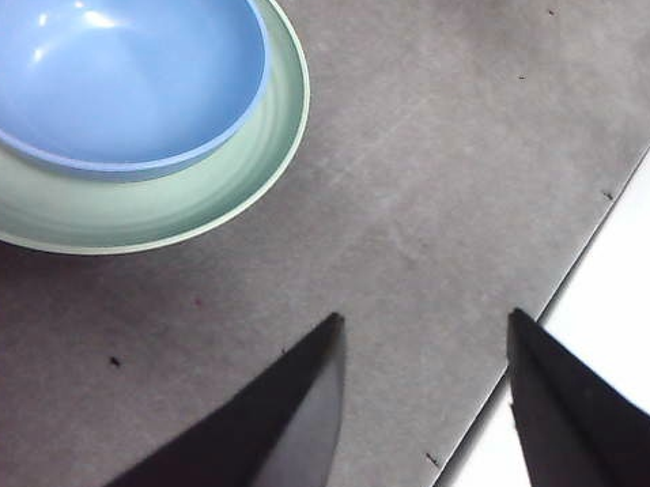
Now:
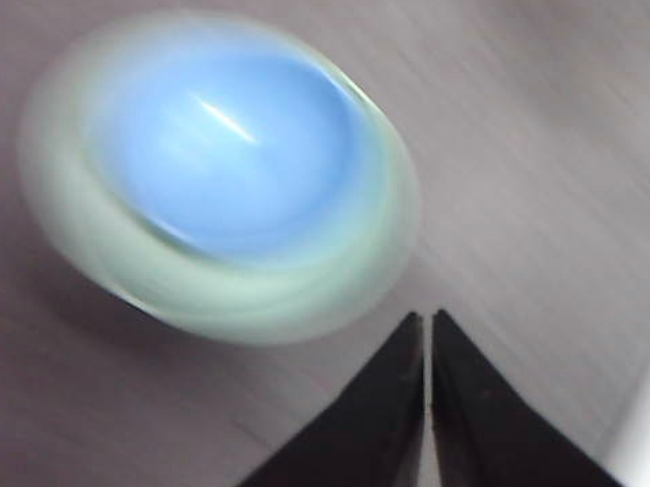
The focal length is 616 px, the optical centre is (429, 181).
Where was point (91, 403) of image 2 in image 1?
out of view
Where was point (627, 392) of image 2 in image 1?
[540, 316]
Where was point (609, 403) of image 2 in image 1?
hidden
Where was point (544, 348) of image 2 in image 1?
[460, 272]
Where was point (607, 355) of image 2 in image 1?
[523, 280]
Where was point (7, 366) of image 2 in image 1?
out of view
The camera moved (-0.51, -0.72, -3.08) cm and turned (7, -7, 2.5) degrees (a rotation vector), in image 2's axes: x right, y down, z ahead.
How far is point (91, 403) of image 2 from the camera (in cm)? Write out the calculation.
In image 1: out of view, so can't triangulate
Depth by eye ≈ 30.4 cm
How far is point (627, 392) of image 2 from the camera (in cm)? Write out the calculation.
In image 1: (540, 316)
Lens distortion: small
Without the rotation = (540, 316) rotated by (-7, 7, -2.5) degrees = (633, 396)
Parallax in x = 633 − 627 = 6 px, too small to triangulate
Depth by eye ≈ 38.6 cm
